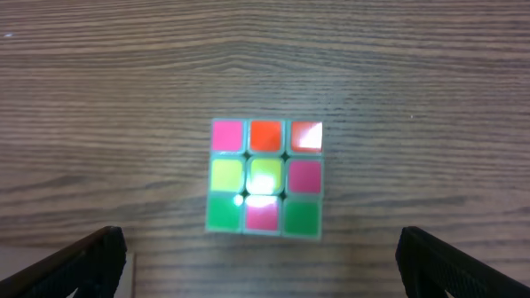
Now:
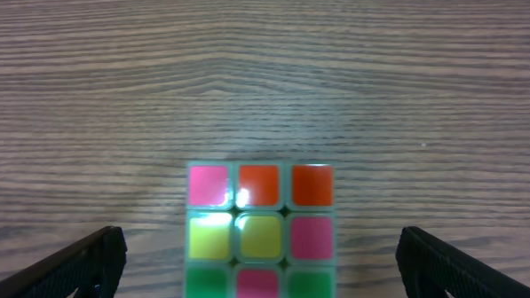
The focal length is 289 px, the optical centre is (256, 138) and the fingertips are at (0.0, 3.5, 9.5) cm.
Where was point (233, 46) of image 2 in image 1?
[250, 31]
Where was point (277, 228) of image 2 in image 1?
[278, 169]
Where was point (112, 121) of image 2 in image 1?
[149, 93]
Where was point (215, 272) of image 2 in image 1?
[230, 200]
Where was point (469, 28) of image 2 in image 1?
[459, 15]
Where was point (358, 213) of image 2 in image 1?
[352, 172]
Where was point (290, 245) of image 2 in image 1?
[288, 182]
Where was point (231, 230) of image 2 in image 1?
[243, 169]
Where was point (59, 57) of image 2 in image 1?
[107, 40]
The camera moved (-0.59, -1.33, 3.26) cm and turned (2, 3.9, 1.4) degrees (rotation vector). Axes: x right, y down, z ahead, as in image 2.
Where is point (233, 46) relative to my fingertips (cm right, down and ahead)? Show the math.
Same point in image 1: (250, 31)
Lens distortion: small
Corrected for the turn = (250, 31) rotated by (-2, -3.9, -1.4) degrees = (228, 42)
Disparity in x = 228 - 233 = -5 px, too small to triangulate
Estimated depth: about 17.5 cm
Right of the camera = (x - centre x) * depth / focal length = (233 - 256) * 17.5 / 289 = -1.4 cm
Down from the camera = (y - centre y) * depth / focal length = (46 - 138) * 17.5 / 289 = -5.6 cm
Offset = (right, down, depth) - fingertips = (-1.4, -5.6, 17.5) - (0.0, 3.5, 9.5) = (-1.4, -9.1, 8.0) cm
Between the fingers? no
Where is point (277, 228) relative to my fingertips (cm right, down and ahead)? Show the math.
Same point in image 1: (278, 169)
Lens distortion: small
Corrected for the turn = (278, 169) rotated by (-2, -3.9, -1.4) degrees = (259, 179)
Disparity in y = 179 - 228 = -49 px
Pixels from centre = 179 - 138 = 41 px
Depth = (focal length * move down - pixels from centre * move ahead) / disparity = (289 * (-1.33) - 41 * 3.26) / (-49) = (-384.37 - 133.66) / (-49) = -518.03 / (-49) = 10.6 cm
Right of the camera = (x - centre x) * depth / focal length = (277 - 256) * 10.6 / 289 = 0.8 cm
Down from the camera = (y - centre y) * depth / focal length = (228 - 138) * 10.6 / 289 = 3.3 cm
Offset = (right, down, depth) - fingertips = (0.8, 3.3, 10.6) - (0.0, 3.5, 9.5) = (0.8, -0.2, 1.1) cm
Between the fingers? maybe
